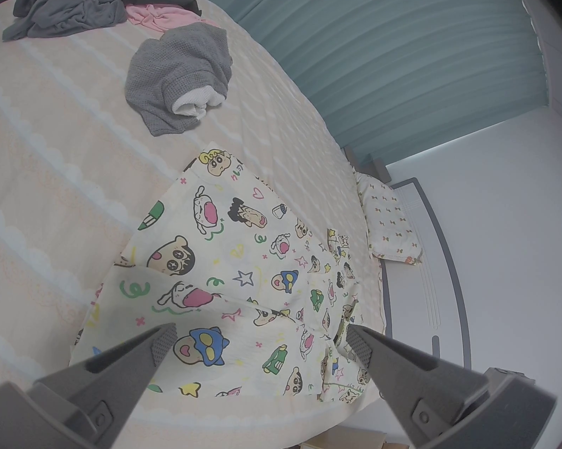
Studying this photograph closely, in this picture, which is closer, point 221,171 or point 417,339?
point 221,171

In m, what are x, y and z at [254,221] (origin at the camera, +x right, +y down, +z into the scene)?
(-0.039, -0.004, 0.264)

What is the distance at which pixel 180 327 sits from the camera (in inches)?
4.87

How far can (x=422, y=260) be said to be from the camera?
983mm

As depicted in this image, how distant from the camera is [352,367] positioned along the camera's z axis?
31.0cm

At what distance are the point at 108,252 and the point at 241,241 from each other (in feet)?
0.510

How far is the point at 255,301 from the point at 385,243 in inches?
37.71

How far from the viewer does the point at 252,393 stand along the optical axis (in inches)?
6.55

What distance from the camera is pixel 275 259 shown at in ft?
0.911

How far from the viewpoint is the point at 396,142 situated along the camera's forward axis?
1.483 m

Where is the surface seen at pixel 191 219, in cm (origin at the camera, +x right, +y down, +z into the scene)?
(-9.8, -0.7, 18.9)

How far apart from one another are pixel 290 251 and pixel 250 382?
0.213 meters

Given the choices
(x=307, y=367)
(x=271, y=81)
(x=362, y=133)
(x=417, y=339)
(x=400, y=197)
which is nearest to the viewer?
(x=307, y=367)

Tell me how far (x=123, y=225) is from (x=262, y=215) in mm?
189

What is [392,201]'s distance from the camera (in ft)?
4.043

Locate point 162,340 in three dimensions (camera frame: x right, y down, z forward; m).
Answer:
(-0.059, 0.058, 0.070)

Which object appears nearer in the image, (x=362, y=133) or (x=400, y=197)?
(x=400, y=197)

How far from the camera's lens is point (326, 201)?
568 mm

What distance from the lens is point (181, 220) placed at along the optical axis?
0.178m

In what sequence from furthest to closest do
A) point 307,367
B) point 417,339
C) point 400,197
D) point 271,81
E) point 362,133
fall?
1. point 362,133
2. point 400,197
3. point 417,339
4. point 271,81
5. point 307,367

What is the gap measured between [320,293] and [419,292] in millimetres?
932

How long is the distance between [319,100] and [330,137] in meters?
0.456
